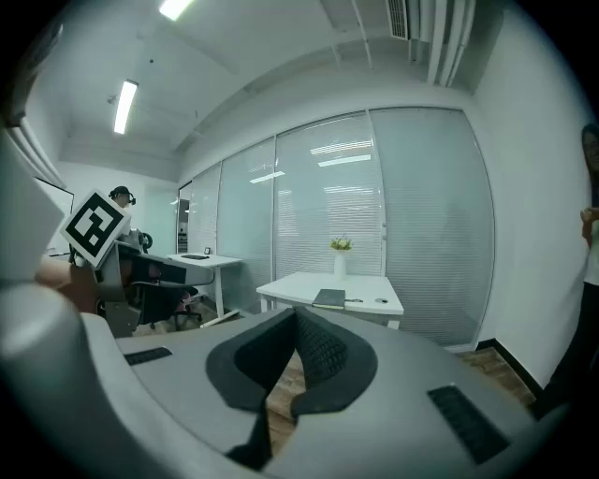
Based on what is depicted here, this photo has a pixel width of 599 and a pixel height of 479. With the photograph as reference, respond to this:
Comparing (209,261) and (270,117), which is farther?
(270,117)

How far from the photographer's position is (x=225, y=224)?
1.864 m

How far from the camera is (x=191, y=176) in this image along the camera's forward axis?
2.516 metres

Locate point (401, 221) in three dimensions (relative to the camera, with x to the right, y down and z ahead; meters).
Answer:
(0.819, -0.124, 0.983)

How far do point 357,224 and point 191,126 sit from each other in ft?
11.585

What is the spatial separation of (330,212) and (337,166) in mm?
454

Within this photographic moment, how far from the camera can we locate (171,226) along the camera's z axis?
270.0cm

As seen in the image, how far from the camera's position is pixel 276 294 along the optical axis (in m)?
0.758

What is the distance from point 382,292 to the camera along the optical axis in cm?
69.6

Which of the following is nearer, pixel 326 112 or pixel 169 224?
pixel 326 112

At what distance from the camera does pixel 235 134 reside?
75.78 inches

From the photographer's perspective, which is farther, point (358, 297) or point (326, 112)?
point (326, 112)

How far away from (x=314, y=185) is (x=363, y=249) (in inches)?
29.18

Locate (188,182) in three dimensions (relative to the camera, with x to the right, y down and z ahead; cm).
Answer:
(-250.7, -122.1, 260.9)

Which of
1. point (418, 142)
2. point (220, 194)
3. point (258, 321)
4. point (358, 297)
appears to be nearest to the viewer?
point (258, 321)

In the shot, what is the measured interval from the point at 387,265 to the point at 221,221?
6.899 feet

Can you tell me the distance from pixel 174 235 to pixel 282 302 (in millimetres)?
3550

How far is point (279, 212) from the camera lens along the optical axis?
147.0cm

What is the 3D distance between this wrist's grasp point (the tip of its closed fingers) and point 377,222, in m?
1.168

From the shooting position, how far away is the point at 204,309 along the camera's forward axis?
1721mm

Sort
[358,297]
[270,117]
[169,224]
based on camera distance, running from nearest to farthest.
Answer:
1. [358,297]
2. [270,117]
3. [169,224]

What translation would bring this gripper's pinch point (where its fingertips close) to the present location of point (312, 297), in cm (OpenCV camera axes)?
(7.1, 25.7, 57.3)

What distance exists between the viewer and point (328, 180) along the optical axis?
1.251m

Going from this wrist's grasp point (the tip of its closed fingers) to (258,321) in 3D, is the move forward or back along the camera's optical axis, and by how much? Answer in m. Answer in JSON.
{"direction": "back", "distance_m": 0.024}

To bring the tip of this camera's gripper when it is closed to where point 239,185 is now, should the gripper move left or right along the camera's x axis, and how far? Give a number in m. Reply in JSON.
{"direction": "left", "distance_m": 0.811}

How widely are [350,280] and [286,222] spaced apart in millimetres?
817

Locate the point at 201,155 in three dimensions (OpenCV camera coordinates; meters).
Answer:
(-2.056, -1.708, 2.390)
